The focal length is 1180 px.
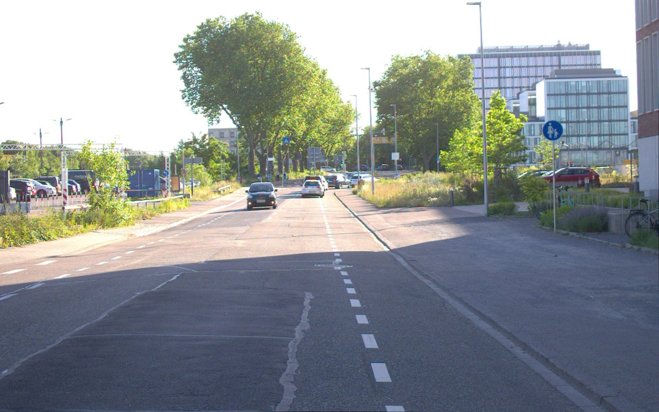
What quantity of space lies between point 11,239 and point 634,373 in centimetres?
2432

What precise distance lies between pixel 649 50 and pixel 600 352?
3872 centimetres

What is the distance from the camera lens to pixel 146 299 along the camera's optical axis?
15691 millimetres

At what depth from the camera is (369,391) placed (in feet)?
29.4

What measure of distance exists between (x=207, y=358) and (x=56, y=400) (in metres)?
2.13

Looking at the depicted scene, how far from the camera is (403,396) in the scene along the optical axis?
889 centimetres

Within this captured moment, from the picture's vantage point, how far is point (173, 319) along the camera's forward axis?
13.2 m

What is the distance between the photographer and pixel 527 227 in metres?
38.8

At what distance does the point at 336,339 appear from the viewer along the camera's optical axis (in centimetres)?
1208

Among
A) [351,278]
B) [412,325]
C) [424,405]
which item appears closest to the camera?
[424,405]

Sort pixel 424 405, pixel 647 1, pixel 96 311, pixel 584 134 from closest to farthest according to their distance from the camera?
pixel 424 405, pixel 96 311, pixel 584 134, pixel 647 1

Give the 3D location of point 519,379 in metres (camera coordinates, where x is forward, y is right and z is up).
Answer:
(9.86, 1.62, -1.48)

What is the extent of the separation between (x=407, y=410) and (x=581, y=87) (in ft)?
87.5

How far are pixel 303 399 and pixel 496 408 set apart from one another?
1.39 meters

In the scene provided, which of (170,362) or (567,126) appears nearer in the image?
(170,362)

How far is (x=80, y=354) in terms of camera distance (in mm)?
10494

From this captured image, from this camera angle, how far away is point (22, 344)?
11.5 meters

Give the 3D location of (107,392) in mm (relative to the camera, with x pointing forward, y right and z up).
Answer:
(8663, -1615, -1395)

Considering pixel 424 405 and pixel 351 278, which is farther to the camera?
pixel 351 278

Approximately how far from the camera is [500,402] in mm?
8653

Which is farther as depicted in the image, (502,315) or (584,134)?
(584,134)

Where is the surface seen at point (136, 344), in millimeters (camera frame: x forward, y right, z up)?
(11274, -1827, -1360)

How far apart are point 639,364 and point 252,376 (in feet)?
10.9
